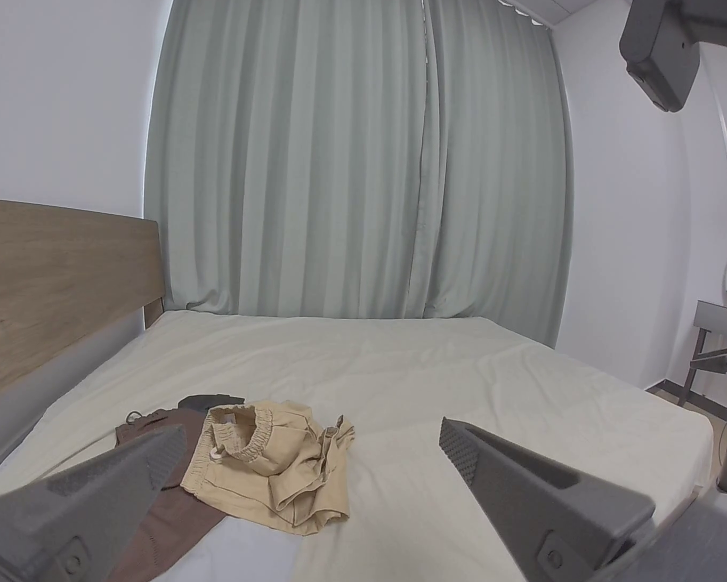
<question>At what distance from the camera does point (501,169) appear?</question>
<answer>Depth: 1.7 m.</answer>
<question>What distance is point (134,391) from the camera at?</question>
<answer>Depth: 0.5 m.</answer>
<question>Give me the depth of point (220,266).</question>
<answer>The depth is 1.3 m.</answer>
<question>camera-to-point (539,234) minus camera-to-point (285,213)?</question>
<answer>Point (539,234) sits 0.5 m further back.</answer>
